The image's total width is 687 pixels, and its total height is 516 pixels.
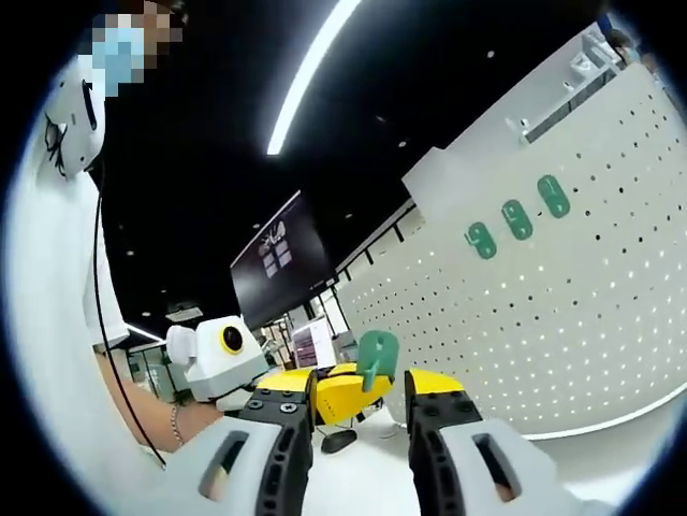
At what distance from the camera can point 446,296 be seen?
29.7cm

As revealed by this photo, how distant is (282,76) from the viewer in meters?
1.34

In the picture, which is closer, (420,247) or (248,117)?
(420,247)

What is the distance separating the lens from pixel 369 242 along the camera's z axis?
4629 millimetres

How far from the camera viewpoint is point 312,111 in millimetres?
1879

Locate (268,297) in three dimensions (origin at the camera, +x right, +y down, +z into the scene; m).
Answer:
(-0.351, 0.132, 0.854)

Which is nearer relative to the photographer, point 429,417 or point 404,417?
point 429,417

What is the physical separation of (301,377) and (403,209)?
3.95 m

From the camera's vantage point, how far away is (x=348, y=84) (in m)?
1.69

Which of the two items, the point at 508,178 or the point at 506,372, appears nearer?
the point at 508,178

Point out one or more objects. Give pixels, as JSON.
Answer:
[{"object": "perforated board", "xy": [558, 323]}]

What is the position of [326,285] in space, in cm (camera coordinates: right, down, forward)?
(-9.2, 6.5, 69.0)

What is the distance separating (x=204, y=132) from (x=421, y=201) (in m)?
2.74

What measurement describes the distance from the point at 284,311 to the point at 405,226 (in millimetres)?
3422

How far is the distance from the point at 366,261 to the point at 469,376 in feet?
15.24

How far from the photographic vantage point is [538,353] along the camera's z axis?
0.629 ft

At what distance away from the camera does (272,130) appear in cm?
152.4

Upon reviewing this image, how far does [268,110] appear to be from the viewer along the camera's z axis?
160.5 centimetres
